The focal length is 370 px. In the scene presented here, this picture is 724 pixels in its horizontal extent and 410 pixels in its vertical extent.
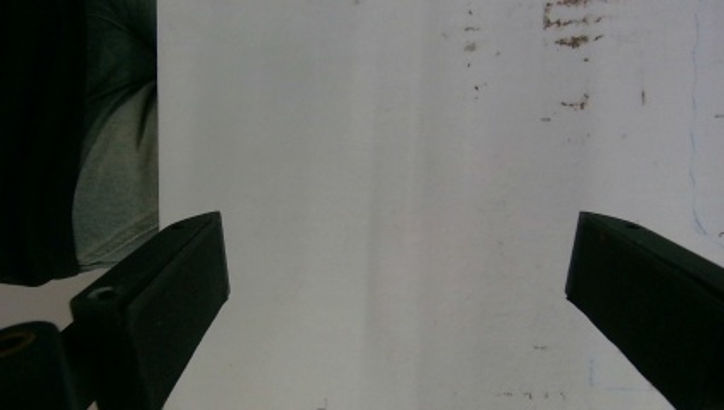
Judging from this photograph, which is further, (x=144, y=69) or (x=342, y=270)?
(x=144, y=69)

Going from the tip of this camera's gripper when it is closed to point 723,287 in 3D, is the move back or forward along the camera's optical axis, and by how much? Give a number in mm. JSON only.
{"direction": "back", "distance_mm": 50}

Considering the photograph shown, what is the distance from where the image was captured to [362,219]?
0.213 m

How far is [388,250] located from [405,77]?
0.321ft

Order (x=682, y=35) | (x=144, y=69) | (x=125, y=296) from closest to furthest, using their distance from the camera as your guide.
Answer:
1. (x=125, y=296)
2. (x=682, y=35)
3. (x=144, y=69)

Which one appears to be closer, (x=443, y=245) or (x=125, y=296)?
(x=125, y=296)

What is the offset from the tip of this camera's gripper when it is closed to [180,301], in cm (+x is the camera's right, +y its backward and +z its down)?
(-4.5, 3.9, 1.3)

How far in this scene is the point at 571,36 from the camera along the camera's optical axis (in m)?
0.200

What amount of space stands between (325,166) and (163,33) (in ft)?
0.418

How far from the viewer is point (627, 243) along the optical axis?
0.254 feet

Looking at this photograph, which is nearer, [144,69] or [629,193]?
[629,193]

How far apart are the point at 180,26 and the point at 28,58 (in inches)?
6.52

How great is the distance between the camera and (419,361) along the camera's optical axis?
0.697 ft

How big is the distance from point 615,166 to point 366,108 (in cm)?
14.0

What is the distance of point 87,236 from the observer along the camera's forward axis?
0.324 m

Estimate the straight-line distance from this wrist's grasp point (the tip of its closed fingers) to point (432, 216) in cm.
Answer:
10.2

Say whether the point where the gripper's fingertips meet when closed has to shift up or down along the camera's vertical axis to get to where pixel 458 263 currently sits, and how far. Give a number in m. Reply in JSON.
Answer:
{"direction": "down", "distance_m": 0.027}

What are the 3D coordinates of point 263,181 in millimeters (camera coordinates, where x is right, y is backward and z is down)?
(-57, -218, -13)

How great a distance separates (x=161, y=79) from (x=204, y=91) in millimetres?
28

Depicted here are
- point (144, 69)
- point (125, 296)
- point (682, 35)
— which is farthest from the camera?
point (144, 69)

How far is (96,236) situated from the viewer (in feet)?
1.064

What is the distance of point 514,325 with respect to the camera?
20.7cm

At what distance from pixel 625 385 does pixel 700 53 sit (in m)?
0.182

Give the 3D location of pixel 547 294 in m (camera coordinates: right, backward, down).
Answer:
(0.103, -0.205, 0.050)

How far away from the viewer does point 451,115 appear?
0.679ft

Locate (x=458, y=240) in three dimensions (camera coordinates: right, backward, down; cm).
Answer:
(5.4, -20.9, 2.0)

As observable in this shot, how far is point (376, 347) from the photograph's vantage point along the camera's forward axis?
0.703ft
